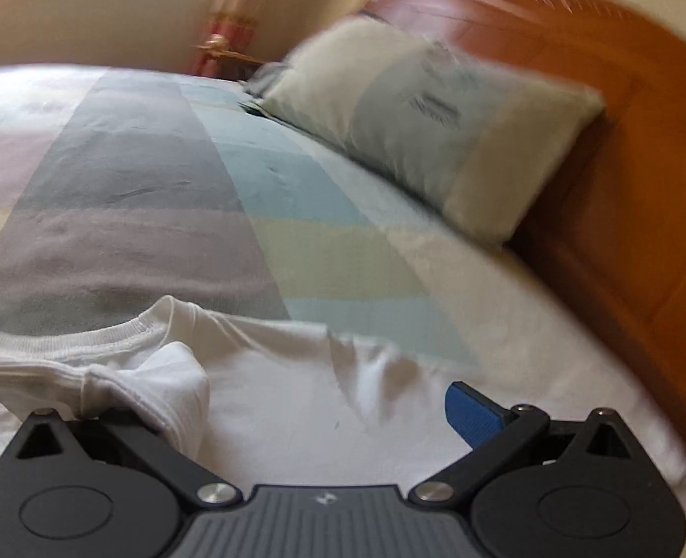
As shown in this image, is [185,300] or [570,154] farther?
[570,154]

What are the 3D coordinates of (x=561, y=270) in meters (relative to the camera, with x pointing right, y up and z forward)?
(0.380, 0.019, 0.564)

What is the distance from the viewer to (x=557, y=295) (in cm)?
57.0

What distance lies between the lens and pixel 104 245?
0.817 feet

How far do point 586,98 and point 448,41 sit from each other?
52.6 cm

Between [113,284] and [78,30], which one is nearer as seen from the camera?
[113,284]

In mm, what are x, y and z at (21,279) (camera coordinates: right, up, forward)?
(-224, 3, 186)

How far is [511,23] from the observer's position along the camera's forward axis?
2.328 feet

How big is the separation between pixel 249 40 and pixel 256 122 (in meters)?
1.507

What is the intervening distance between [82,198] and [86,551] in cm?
35.0

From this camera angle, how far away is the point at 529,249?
24.23 inches

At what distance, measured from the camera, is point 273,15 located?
1.748m

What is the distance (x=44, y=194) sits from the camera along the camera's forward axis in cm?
26.7

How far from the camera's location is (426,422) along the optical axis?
9.37 inches

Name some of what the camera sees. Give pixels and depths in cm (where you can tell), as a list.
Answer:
- soft striped bedspread (130, 185): 33.4 cm
- puffy pillow (429, 126): 57.3 cm
- white sweatshirt (279, 359): 23.6 cm
- shiny wooden headboard (628, 135)

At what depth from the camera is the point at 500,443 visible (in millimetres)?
74

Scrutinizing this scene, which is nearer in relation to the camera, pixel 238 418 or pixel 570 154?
pixel 238 418

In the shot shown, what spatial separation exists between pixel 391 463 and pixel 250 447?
81 mm
